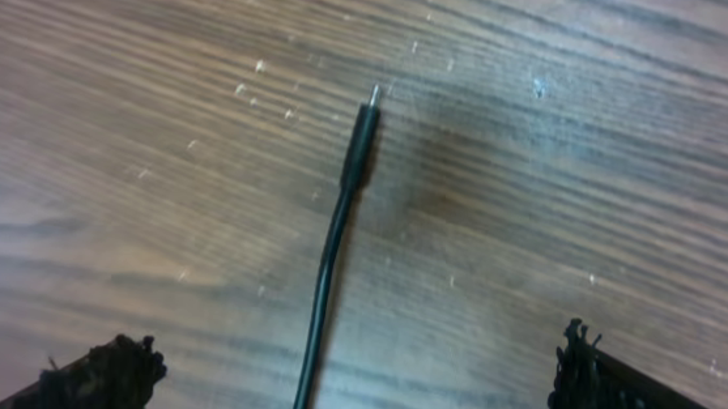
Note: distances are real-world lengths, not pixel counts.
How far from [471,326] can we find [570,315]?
0.03 m

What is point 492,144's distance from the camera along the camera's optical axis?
0.13 metres

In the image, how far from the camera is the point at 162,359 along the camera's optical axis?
0.17 metres

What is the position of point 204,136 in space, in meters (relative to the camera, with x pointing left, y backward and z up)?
(0.060, -0.157, 0.025)

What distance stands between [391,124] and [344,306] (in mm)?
66

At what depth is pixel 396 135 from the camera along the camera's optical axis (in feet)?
0.46

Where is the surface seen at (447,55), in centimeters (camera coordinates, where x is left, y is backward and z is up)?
(-2.7, -13.5, 4.7)

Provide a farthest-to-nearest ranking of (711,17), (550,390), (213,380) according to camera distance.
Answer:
(213,380) > (550,390) > (711,17)

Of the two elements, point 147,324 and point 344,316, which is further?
point 147,324

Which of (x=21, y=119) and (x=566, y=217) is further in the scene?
(x=21, y=119)

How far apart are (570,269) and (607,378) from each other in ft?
0.20

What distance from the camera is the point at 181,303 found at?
167mm

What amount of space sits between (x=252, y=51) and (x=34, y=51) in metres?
0.10

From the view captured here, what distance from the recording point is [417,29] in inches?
5.34

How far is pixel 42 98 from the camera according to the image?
0.563ft

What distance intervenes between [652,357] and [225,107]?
0.539ft

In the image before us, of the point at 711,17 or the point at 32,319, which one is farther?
the point at 32,319

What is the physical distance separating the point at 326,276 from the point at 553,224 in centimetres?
7.7

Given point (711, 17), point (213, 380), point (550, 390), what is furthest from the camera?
point (213, 380)

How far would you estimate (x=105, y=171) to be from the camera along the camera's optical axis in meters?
0.17

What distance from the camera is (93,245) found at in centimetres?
17.4

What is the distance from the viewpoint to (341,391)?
15.5 centimetres

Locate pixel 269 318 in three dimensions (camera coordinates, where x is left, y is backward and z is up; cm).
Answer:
(3.6, -15.9, -4.3)
